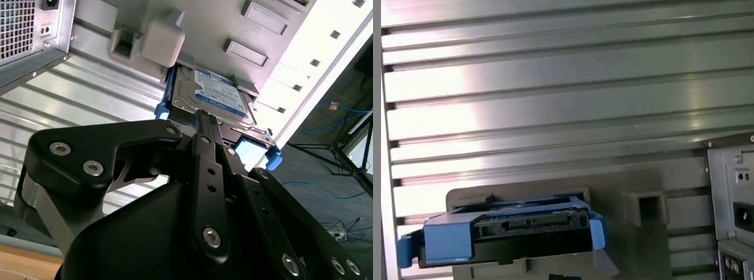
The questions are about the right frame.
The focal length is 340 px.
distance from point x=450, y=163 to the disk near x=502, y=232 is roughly 17.8 cm
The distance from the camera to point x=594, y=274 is 33.7 cm.
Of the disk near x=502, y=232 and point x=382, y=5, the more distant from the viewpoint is point x=382, y=5.
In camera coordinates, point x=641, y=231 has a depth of 34.6 cm.
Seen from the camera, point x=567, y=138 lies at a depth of 35.4 cm.
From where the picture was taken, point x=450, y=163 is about 34.5 cm away.
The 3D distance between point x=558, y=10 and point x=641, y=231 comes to 24.2 cm.
